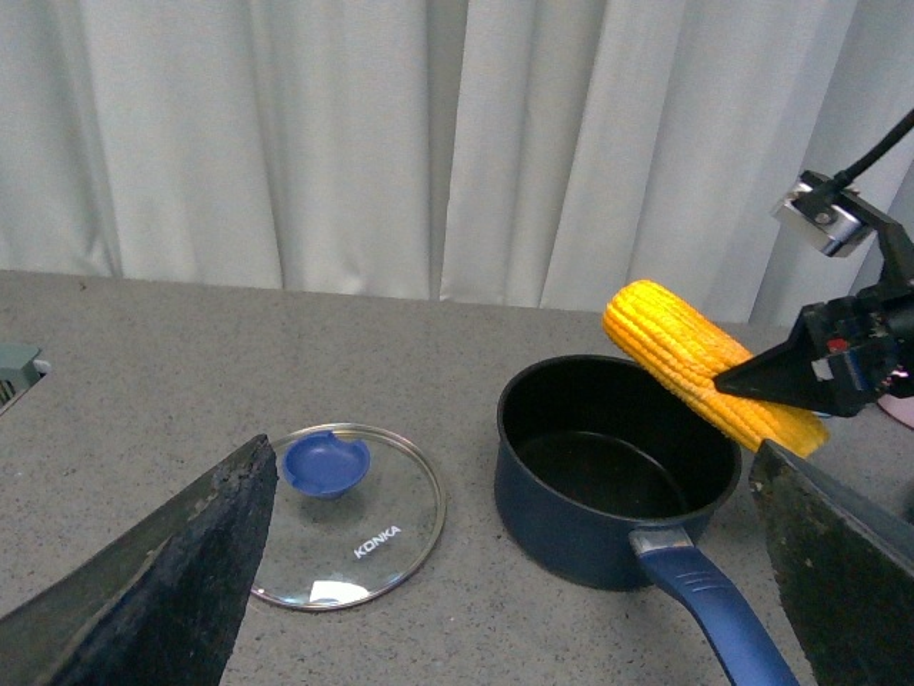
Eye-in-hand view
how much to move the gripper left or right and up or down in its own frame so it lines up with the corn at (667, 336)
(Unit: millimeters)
121 mm to the right, 101 mm down.

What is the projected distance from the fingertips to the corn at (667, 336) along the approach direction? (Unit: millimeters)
230 mm.

